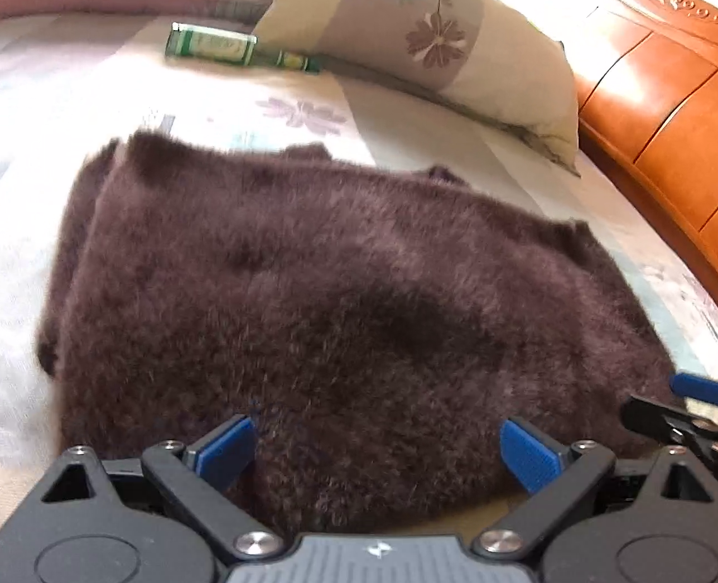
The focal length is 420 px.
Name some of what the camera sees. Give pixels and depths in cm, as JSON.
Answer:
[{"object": "fuzzy dark brown garment", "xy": [339, 304], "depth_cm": 19.2}]

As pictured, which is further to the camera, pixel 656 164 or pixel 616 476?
pixel 656 164

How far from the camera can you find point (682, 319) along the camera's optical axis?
0.48 m

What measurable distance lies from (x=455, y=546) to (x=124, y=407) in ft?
0.42

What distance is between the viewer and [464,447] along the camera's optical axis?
172 mm

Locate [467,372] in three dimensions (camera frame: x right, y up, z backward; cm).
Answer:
(5.5, -4.0, -20.1)

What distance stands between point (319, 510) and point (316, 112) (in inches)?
18.20

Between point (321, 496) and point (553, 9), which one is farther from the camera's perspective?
point (553, 9)

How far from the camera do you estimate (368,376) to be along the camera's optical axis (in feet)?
0.59

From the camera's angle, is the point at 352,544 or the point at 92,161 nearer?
the point at 352,544

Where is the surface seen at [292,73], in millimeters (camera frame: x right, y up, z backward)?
(-103, 332, -560)

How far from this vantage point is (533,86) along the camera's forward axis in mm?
655

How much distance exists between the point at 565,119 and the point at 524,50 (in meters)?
0.16

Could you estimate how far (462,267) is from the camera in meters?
0.25

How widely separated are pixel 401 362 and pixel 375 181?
15.2 cm

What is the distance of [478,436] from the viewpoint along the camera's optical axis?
0.18 meters

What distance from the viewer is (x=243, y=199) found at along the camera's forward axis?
0.775 ft

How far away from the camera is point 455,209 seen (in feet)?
0.99
